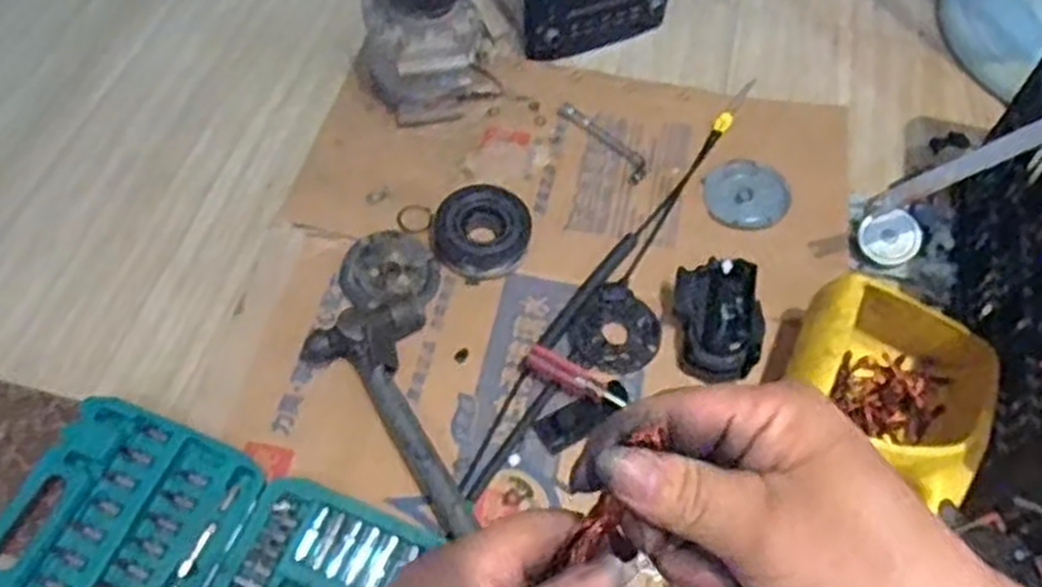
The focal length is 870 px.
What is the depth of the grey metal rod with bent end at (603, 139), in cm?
106.0
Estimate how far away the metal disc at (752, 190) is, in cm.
102.4
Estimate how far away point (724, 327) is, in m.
0.854
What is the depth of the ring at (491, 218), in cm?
95.5
